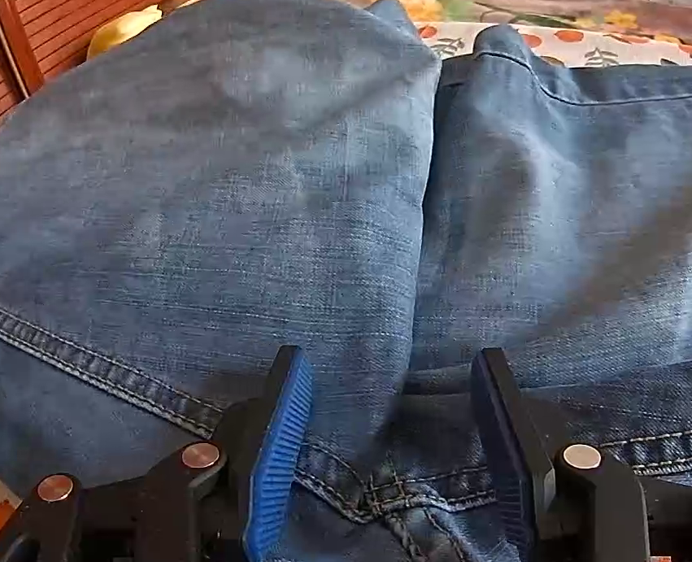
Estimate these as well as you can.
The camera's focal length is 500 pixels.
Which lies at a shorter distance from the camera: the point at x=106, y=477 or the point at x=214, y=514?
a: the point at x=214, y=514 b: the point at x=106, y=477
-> a
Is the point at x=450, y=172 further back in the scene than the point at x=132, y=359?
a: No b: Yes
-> b
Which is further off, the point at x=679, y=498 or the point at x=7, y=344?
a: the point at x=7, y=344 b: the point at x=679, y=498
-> a
